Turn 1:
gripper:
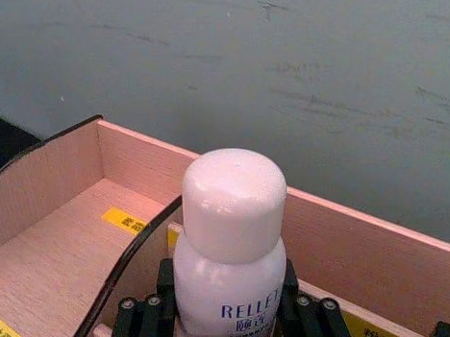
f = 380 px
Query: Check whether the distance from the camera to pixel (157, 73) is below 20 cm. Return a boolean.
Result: False
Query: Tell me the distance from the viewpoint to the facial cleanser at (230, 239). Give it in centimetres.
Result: 11.5
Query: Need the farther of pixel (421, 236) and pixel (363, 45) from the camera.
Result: pixel (363, 45)
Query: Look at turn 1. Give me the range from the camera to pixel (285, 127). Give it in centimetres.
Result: 29.6
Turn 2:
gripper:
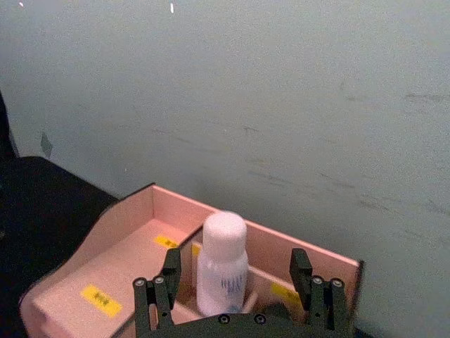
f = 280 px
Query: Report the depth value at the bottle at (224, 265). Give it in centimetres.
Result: 22.2
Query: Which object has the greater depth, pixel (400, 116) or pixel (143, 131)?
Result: pixel (143, 131)
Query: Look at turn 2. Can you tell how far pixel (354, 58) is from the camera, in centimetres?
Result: 26.8
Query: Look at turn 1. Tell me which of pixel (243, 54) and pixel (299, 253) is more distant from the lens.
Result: pixel (243, 54)
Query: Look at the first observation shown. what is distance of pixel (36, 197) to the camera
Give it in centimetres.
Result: 25.9
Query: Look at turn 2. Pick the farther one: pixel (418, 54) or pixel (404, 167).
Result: pixel (404, 167)
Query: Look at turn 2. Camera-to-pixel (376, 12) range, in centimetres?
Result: 24.6
